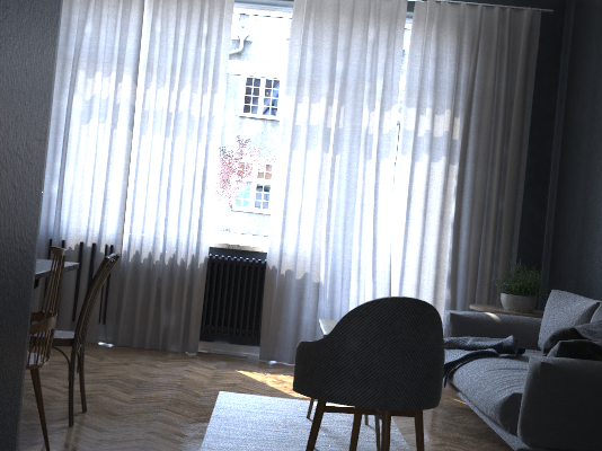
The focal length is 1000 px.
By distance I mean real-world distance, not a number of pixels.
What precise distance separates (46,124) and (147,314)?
552 centimetres

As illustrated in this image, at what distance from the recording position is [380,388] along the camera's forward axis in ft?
13.1

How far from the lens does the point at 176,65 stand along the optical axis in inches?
290

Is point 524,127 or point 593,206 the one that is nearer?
point 593,206

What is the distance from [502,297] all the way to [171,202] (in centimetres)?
246

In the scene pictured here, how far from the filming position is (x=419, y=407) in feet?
13.4

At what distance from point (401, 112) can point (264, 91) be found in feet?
3.64

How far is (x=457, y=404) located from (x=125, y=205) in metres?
2.78

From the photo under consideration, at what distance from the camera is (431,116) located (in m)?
7.44

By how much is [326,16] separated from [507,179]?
1.80 metres

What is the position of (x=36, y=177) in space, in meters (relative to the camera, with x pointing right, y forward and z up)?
(-0.52, 1.95, 0.09)

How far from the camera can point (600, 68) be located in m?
6.68

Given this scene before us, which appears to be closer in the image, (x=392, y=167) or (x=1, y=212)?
(x=1, y=212)

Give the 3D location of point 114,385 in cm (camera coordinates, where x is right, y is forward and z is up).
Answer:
(-109, 583, -93)

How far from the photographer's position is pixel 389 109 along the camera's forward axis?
740 cm

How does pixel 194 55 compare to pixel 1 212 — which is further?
pixel 194 55

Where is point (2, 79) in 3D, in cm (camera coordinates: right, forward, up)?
(-50, 165, 25)

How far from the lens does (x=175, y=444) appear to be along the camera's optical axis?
179 inches

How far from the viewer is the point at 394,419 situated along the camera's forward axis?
570 cm

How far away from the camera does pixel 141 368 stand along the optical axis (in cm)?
653

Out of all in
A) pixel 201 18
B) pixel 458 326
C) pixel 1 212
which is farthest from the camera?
pixel 201 18

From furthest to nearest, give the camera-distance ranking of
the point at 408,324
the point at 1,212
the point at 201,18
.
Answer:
the point at 201,18 → the point at 408,324 → the point at 1,212

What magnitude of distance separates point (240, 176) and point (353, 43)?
4.28ft
